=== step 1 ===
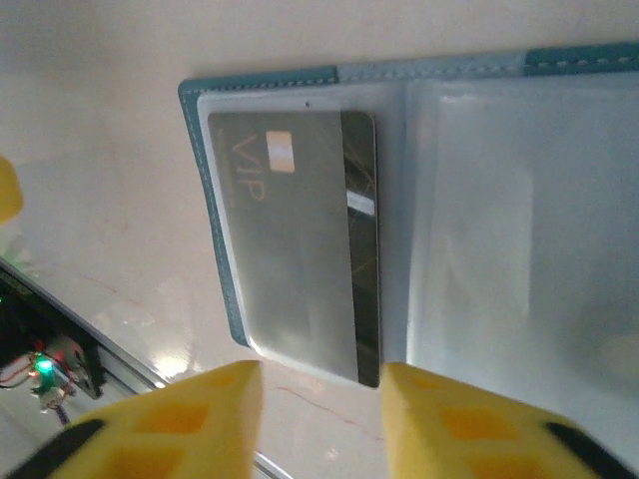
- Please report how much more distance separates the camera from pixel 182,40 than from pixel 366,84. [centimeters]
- by 3 cm
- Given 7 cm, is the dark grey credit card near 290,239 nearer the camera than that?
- No
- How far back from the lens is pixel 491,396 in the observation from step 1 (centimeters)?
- Estimated at 7 cm.
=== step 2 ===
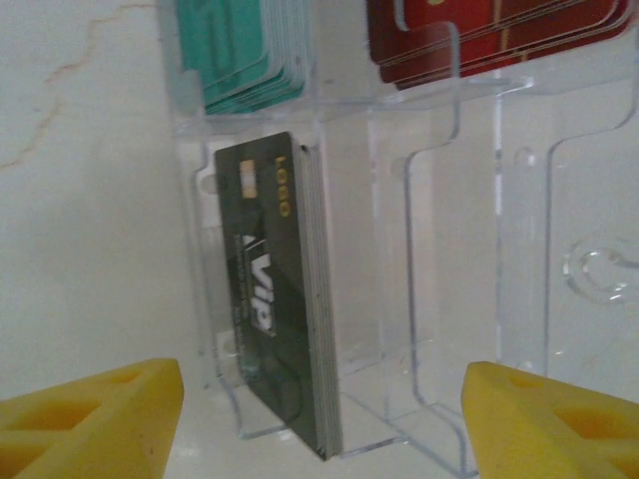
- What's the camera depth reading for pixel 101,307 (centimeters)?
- I'd estimate 13 cm.
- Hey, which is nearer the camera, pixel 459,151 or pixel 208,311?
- That's pixel 208,311.
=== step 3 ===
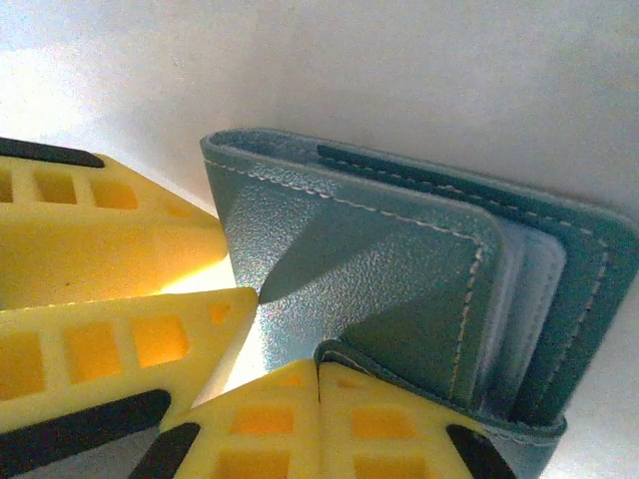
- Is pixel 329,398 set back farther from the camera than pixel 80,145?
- No
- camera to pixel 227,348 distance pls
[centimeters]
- Somewhere near 8 cm.
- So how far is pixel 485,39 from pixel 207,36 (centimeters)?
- Roughly 6 cm in a straight line.
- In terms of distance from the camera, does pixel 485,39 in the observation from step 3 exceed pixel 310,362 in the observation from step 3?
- No
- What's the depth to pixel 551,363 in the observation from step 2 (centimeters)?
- About 23 cm from the camera.
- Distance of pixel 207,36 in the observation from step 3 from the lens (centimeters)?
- It's roughly 9 cm from the lens.
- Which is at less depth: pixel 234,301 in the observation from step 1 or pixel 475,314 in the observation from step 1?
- Pretty sure it's pixel 475,314 in the observation from step 1.
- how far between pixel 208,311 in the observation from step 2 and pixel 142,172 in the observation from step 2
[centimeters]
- About 5 cm, straight-line.
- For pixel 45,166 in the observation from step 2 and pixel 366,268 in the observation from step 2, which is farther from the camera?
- Pixel 366,268 in the observation from step 2, by depth.
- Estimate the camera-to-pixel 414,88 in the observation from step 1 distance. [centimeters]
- That's 9 cm.
